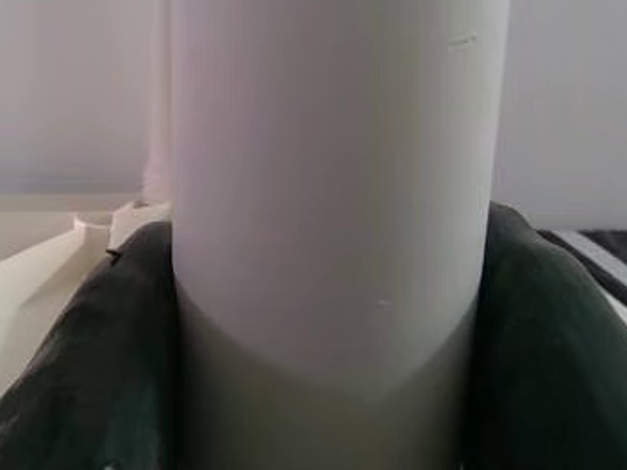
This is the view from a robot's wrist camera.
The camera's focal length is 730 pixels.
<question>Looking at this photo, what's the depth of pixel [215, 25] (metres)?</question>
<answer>0.064m</answer>
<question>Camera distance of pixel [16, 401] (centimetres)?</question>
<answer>6.1cm</answer>
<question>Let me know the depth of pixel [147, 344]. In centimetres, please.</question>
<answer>6.7cm</answer>
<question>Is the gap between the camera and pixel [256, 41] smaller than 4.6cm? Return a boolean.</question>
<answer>false</answer>
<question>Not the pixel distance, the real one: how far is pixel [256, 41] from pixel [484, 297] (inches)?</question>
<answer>1.4in</answer>
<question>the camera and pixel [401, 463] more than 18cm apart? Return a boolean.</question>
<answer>false</answer>
